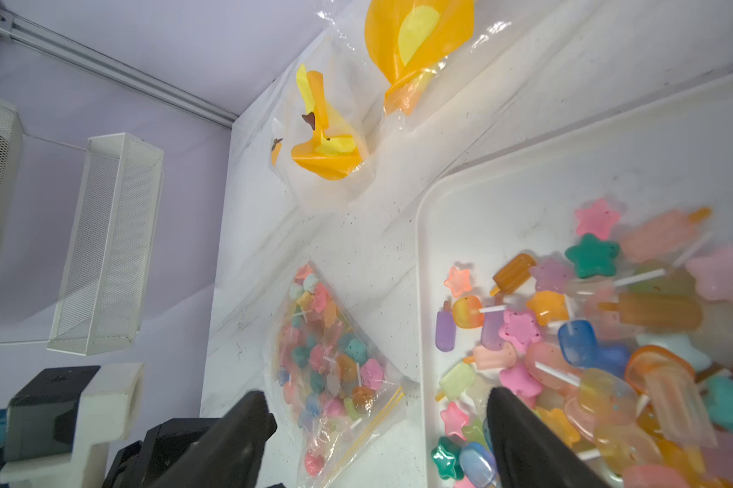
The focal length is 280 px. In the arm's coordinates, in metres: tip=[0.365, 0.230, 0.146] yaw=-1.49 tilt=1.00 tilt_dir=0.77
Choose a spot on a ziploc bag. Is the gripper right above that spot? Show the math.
Ziploc bag: pixel (341, 384)
Where the gripper would land: (508, 367)
Error right in the image ≈ -0.160 m
Error up in the image ≈ -0.032 m
Image right, in the arm's axes = (cos(yaw), sin(yaw)) = (cos(-1.49), sin(-1.49)) = (0.081, -0.997)
Image up, in the arm's axes = (-sin(yaw), cos(yaw)) = (0.997, 0.081)
Move = error right · image right + error up · image up = -0.160 · (0.081, -0.997) + (-0.032) · (0.997, 0.081) = (-0.045, 0.157) m
Goal = tip + move = (0.365, 0.230) + (-0.045, 0.157) = (0.320, 0.387) m
Distance to move = √((-0.045)² + 0.157²) = 0.163 m
Lined up (within 0.02 m)? 0.163 ≥ 0.02, so no
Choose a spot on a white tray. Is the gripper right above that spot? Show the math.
White tray: pixel (690, 152)
Where the gripper would land: (508, 367)
Error right in the image ≈ 0.096 m
Error up in the image ≈ 0.103 m
Image right, in the arm's axes = (cos(yaw), sin(yaw)) = (cos(-1.49), sin(-1.49)) = (0.081, -0.997)
Image up, in the arm's axes = (-sin(yaw), cos(yaw)) = (0.997, 0.081)
Move = error right · image right + error up · image up = 0.096 · (0.081, -0.997) + 0.103 · (0.997, 0.081) = (0.110, -0.087) m
Goal = tip + move = (0.365, 0.230) + (0.110, -0.087) = (0.475, 0.143) m
Distance to move = √(0.110² + (-0.087)²) = 0.140 m
Lined up (within 0.02 m)? 0.140 ≥ 0.02, so no
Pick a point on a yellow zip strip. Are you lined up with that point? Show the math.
Yellow zip strip: pixel (396, 398)
Where the gripper would land: (508, 367)
Error right in the image ≈ -0.101 m
Error up in the image ≈ -0.036 m
Image right, in the arm's axes = (cos(yaw), sin(yaw)) = (cos(-1.49), sin(-1.49)) = (0.081, -0.997)
Image up, in the arm's axes = (-sin(yaw), cos(yaw)) = (0.997, 0.081)
Move = error right · image right + error up · image up = -0.101 · (0.081, -0.997) + (-0.036) · (0.997, 0.081) = (-0.044, 0.098) m
Goal = tip + move = (0.365, 0.230) + (-0.044, 0.098) = (0.321, 0.328) m
Distance to move = √((-0.044)² + 0.098²) = 0.107 m
Lined up (within 0.02 m)? 0.107 ≥ 0.02, so no
